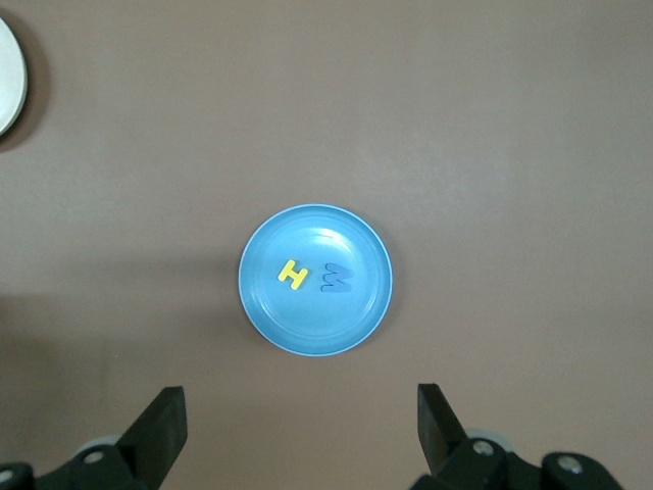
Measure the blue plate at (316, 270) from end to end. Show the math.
Real size ≈ 19.7 cm
Edge pixels: (239, 280), (392, 280)
Size in pixels = 392 − 239 = 153 px
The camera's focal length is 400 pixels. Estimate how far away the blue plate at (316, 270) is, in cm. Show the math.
Depth = focal length × real size ÷ size in pixels = 400 × 19.7 ÷ 153 = 51.5 cm
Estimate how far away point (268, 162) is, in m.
0.521
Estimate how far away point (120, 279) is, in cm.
54.0
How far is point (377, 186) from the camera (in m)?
0.518
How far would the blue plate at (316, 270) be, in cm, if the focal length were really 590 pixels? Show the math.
Depth = focal length × real size ÷ size in pixels = 590 × 19.7 ÷ 153 = 76.0 cm
